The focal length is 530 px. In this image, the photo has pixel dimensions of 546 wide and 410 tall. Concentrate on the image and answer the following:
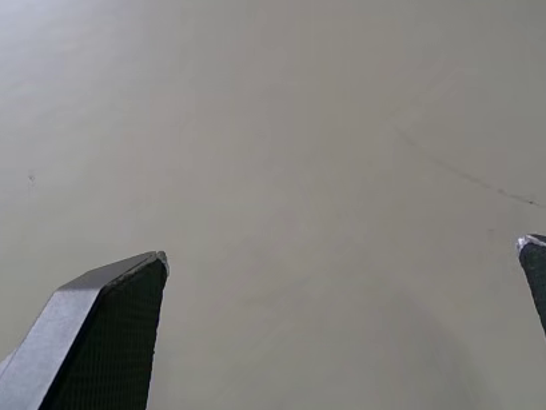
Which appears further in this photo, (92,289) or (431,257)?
(431,257)

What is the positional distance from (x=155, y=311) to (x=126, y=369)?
0.02 metres

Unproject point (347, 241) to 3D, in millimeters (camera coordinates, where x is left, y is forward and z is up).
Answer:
(-21, 150, -10)

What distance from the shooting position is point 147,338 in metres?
0.09

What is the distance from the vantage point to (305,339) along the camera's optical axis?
5.12 inches

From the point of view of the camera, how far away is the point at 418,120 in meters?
0.18

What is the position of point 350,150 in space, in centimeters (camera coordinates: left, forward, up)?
(-2.5, 17.2, 1.8)

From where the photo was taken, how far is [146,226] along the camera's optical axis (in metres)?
0.15

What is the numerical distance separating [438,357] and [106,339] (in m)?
0.08

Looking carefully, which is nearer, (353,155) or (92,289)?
(92,289)

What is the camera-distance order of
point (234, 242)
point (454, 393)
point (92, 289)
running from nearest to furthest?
point (92, 289) → point (454, 393) → point (234, 242)

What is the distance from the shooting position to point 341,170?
0.546 feet

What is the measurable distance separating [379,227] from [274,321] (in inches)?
1.68

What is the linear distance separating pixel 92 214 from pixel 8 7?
0.12m

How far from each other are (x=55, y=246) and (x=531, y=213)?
0.14m

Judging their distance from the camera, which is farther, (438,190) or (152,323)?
(438,190)

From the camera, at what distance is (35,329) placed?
6.9cm

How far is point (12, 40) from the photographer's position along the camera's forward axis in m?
0.21

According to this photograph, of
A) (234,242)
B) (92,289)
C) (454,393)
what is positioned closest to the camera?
(92,289)

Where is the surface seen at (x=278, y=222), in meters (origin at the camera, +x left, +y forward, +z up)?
(-0.002, 0.154, -0.005)

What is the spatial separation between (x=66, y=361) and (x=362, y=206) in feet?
0.36

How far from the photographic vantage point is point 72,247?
146 millimetres

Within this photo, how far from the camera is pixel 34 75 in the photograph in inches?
7.65
